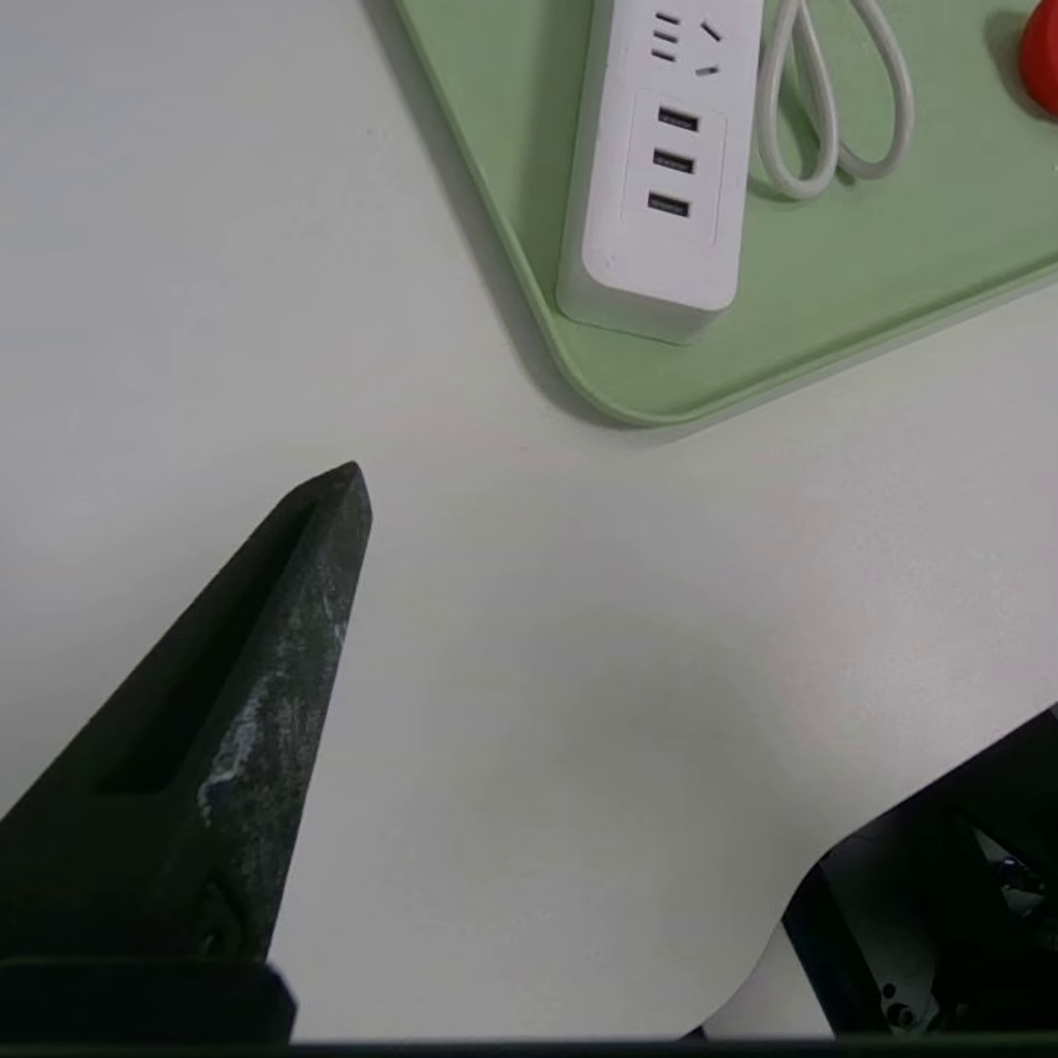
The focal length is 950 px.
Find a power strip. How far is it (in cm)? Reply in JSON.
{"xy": [669, 97], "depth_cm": 28.1}
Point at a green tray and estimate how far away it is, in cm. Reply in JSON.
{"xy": [1021, 196], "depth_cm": 36.0}
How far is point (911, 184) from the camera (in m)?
0.343
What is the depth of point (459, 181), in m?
0.292
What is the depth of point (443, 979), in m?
0.259
